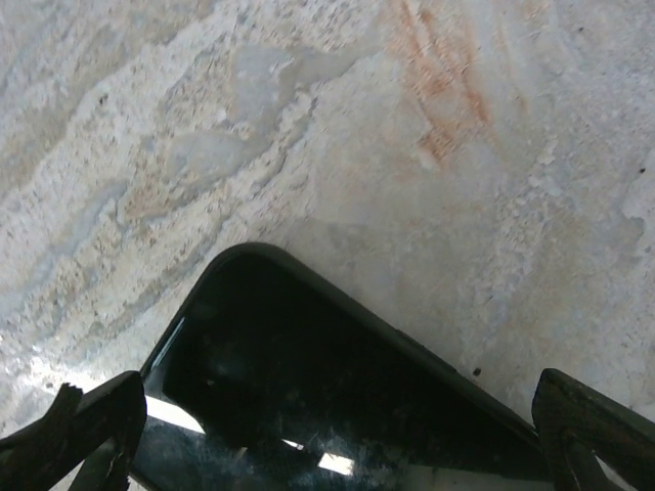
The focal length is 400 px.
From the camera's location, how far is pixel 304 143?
4.20 inches

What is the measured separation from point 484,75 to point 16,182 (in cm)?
13.5

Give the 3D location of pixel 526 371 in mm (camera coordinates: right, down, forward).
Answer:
(51, 33, 104)

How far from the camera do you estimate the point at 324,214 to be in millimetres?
107

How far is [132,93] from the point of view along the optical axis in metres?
0.111

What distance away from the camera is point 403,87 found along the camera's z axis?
4.04 inches

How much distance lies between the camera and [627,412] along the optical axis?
7.1 cm

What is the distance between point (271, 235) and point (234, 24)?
58 millimetres

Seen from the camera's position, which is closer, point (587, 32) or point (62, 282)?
point (587, 32)

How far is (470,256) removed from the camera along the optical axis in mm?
103

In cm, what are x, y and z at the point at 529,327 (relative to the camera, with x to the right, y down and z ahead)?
(5.1, 2.1, 10.3)

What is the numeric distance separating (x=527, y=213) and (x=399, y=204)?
0.032 metres

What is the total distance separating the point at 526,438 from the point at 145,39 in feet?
0.479

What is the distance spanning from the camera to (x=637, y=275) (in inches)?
3.90

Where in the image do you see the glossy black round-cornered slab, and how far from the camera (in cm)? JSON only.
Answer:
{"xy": [308, 389], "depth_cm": 10.3}

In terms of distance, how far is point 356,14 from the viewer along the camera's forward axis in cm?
10.3
